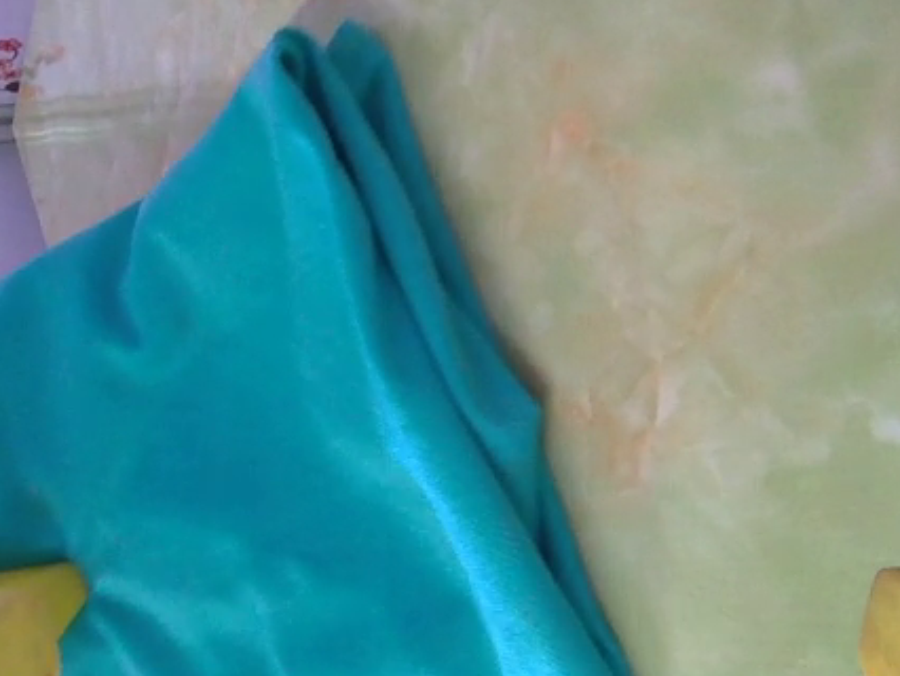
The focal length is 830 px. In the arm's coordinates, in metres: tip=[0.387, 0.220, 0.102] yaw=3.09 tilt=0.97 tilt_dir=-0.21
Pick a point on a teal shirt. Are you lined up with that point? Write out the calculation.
Teal shirt: at (290, 489)
Where the gripper would land if lowered vertically: (869, 412)
Error right in the picture ≈ -0.142 m
Error up in the picture ≈ -0.063 m
Picture right, in the arm's axes = (cos(yaw), sin(yaw)) = (cos(3.09), sin(3.09)) = (-0.999, 0.052)
Picture up, in the arm's axes = (-sin(yaw), cos(yaw)) = (-0.052, -0.999)
Move = error right · picture right + error up · picture up = -0.142 · (-0.999, 0.052) + (-0.063) · (-0.052, -0.999) = (0.145, 0.056) m
New position = tip + move = (0.387, 0.220) + (0.145, 0.056) = (0.532, 0.276) m
Length of the move = √(0.145² + 0.056²) = 0.155 m
Lined up (within 0.02 m)? 0.155 ≥ 0.02, so no
